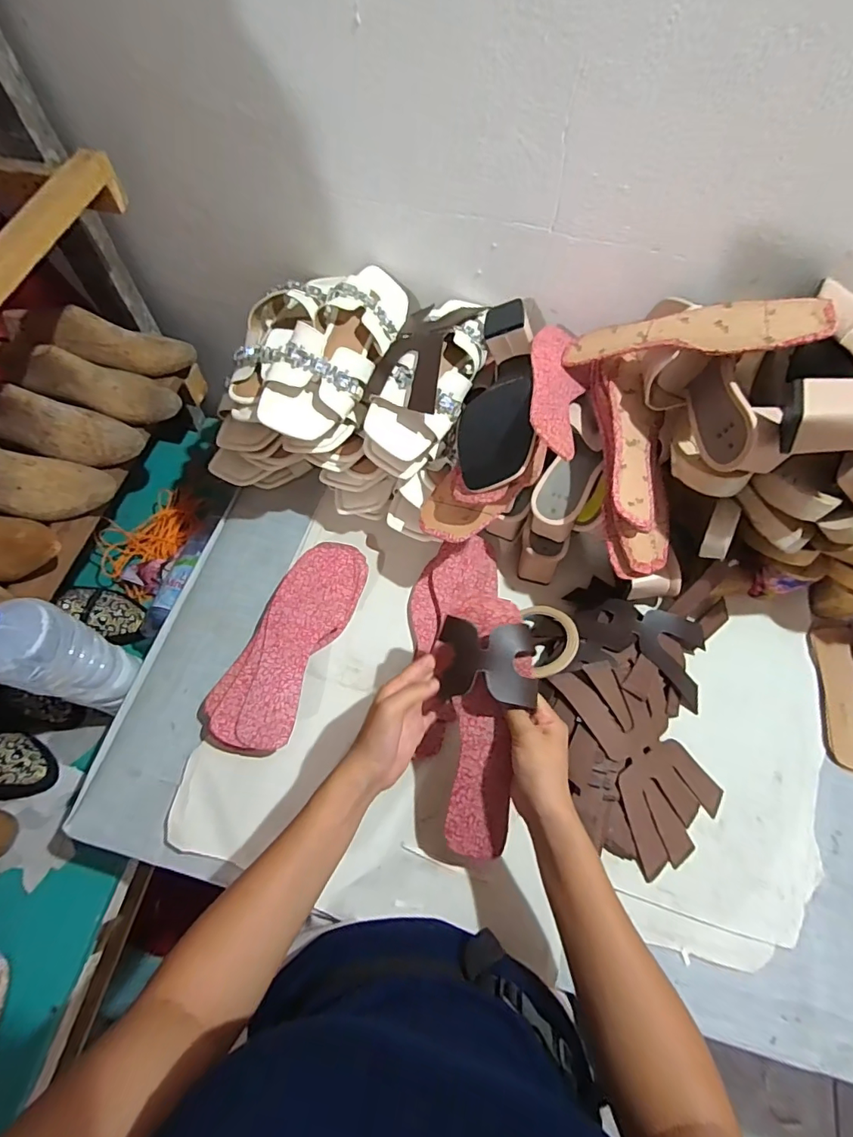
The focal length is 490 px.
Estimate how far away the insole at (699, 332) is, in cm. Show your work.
Edges: (575, 341), (837, 320)
Actual span ≈ 26.1 cm
Span in pixels = √((837 - 575)² + (341 - 320)²) = 263 px
Depth = focal length × actual span / span in pixels = 490 × 26.1 / 263 = 48.6 cm
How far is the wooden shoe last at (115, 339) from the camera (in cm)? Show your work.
Edges: (56, 321), (193, 365)
Actual span ≈ 20.2 cm
Span in pixels = √((193 - 56)² + (365 - 321)²) = 144 px
Depth = focal length × actual span / span in pixels = 490 × 20.2 / 144 = 68.7 cm
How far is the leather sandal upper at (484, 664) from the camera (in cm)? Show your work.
Edges: (439, 682), (537, 682)
Actual span ≈ 8.9 cm
Span in pixels = 537 - 439 = 98 px
Depth = focal length × actual span / span in pixels = 490 × 8.9 / 98 = 44.5 cm
